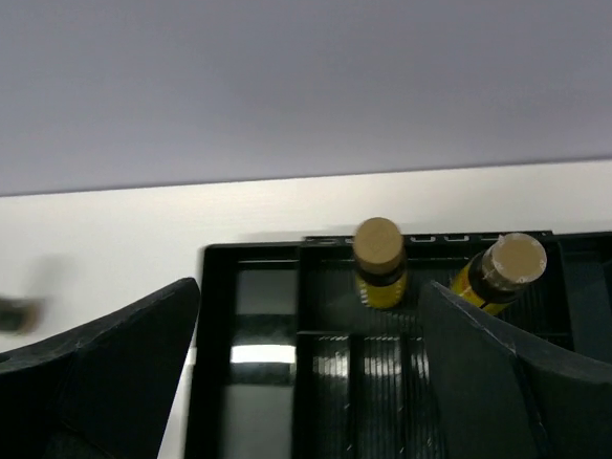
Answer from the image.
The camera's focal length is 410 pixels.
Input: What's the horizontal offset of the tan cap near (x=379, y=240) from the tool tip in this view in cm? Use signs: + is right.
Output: +3.7
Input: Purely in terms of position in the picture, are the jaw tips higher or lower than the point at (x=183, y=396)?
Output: higher
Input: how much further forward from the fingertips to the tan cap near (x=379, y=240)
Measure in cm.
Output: 6.5
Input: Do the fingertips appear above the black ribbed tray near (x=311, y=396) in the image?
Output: yes
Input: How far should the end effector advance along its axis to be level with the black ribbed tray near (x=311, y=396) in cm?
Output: 4.2
